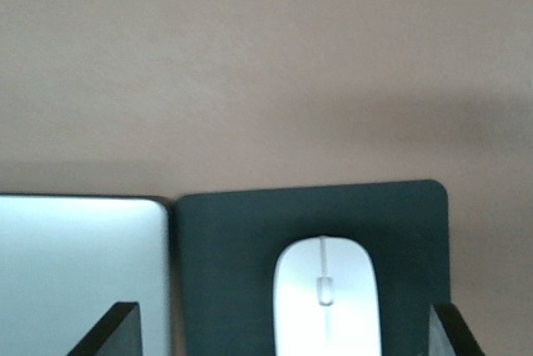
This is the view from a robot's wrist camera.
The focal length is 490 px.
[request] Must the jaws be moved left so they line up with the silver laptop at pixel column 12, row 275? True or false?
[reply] True.
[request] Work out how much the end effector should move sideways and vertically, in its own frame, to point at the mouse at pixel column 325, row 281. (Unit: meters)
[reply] 0.015 m right, 0.026 m down.
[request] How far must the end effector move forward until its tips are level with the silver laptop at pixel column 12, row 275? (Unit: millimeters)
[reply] 115 mm.
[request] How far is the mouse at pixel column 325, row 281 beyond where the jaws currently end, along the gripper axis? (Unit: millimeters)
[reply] 113 mm.
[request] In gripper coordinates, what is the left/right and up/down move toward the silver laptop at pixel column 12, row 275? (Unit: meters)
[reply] 0.165 m left, 0.023 m down.
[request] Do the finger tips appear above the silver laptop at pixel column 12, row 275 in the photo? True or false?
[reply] False.
